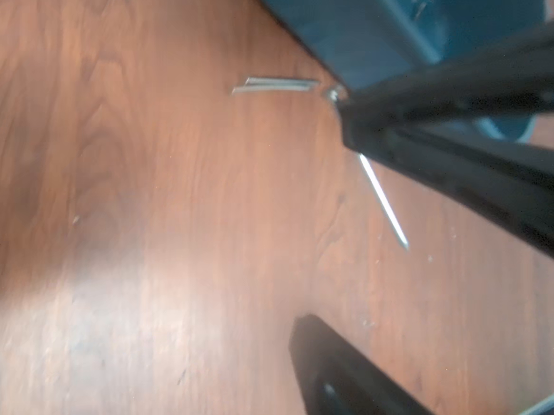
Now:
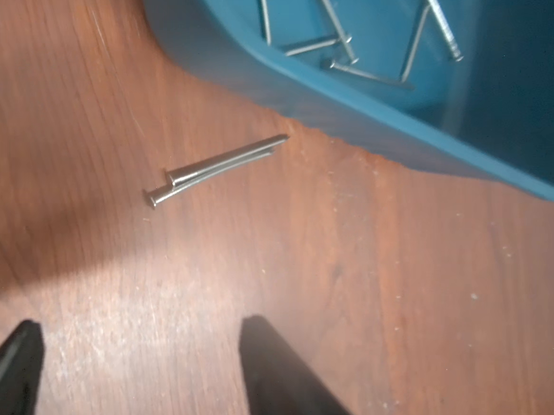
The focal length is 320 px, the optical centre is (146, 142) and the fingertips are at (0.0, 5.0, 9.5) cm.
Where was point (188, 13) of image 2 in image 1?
out of view
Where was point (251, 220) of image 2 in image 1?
[289, 133]
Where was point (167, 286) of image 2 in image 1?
[229, 159]
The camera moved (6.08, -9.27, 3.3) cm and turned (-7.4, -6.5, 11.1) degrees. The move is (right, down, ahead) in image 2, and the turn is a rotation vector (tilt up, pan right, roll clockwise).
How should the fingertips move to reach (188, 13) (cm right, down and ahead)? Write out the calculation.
In image 1: out of view, so can't triangulate
Depth ≈ 10.1 cm
Right of the camera ≈ 1.3 cm
Down from the camera ≈ -3.8 cm
Offset = (right, down, depth) - fingertips = (1.3, -3.8, 10.1) - (0.0, 5.0, 9.5) = (1.3, -8.8, 0.6) cm
If I closed now, would that point be between the fingertips? no
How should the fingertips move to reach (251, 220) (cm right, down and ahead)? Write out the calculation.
In image 1: (289, 133)
Lens distortion: small
Without the rotation = (289, 133) rotated by (7.4, 6.5, -11.1) degrees = (329, 56)
Shift in y = 56 - 220 = -164 px
Pixels from centre = 56 - 142 = -86 px
Depth = (focal length × move down - pixels from centre × move ahead) / shift = (320 × (-9.27) - (-86) × 3.3) / (-164) = (-2966.4 - (-283.8)) / (-164) = -2682.6 / (-164) = 16.4 cm
Right of the camera ≈ 5.4 cm
Down from the camera ≈ 3.8 cm
Offset = (right, down, depth) - fingertips = (5.4, 3.8, 16.4) - (0.0, 5.0, 9.5) = (5.4, -1.2, 6.9) cm
If I closed now, would that point be between the fingertips? no
